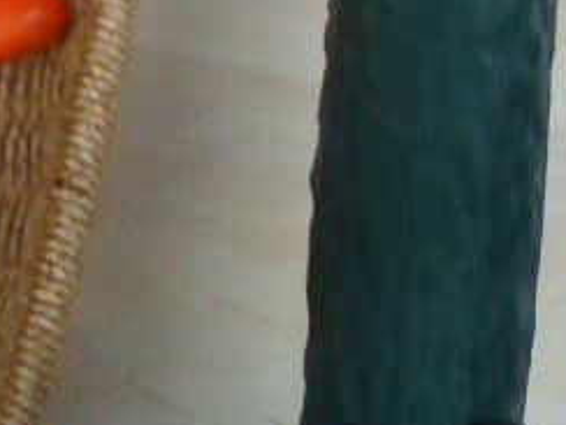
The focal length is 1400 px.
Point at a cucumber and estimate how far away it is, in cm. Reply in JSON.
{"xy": [439, 45], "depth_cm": 19.4}
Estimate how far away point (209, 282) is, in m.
0.374
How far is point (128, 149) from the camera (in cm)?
38.1
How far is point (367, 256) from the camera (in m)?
0.195
